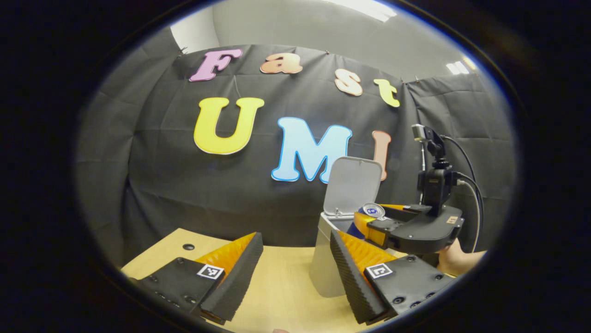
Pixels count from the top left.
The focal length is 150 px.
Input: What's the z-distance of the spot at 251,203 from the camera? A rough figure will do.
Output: 67 centimetres from the camera.
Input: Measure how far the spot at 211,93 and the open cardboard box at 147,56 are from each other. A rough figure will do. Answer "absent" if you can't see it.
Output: absent
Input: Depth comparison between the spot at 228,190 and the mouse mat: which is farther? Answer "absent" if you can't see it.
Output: absent
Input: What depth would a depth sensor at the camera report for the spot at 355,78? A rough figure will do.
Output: The depth is 77 centimetres.
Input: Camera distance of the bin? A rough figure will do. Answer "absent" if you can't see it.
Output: Estimated at 38 centimetres.
